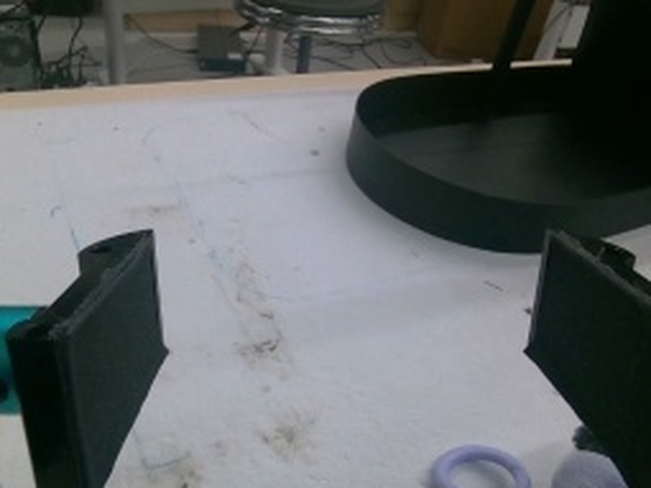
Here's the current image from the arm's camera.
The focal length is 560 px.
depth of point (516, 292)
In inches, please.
10.0 inches
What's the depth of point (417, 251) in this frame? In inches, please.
10.6 inches
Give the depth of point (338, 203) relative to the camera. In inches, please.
11.6 inches
